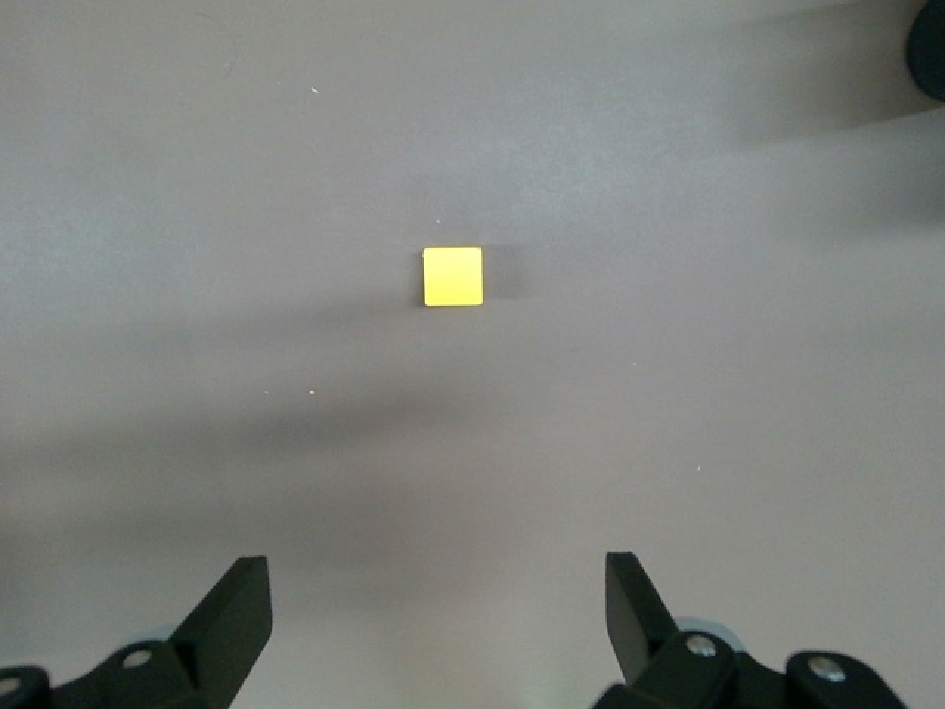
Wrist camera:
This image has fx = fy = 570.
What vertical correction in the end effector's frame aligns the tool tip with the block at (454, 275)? Up: 9.1 cm
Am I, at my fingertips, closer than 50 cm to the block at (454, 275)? Yes
